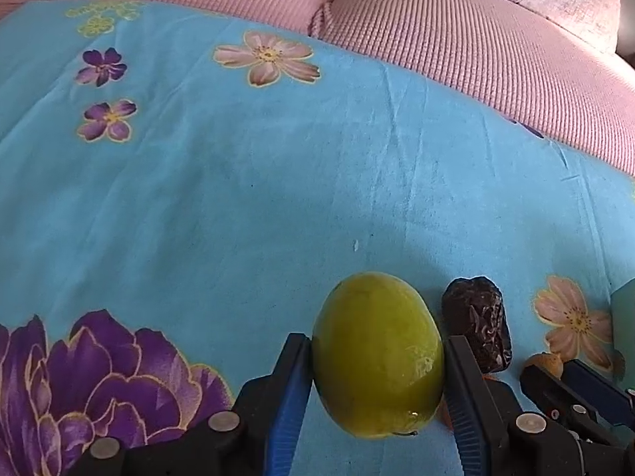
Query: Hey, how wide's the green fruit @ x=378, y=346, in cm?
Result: Just about 4 centimetres.
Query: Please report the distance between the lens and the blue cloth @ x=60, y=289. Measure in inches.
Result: The blue cloth @ x=60, y=289 sits about 6 inches away.
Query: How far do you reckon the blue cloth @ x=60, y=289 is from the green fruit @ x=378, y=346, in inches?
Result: 6 inches
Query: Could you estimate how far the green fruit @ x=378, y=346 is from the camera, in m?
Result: Its depth is about 0.10 metres.
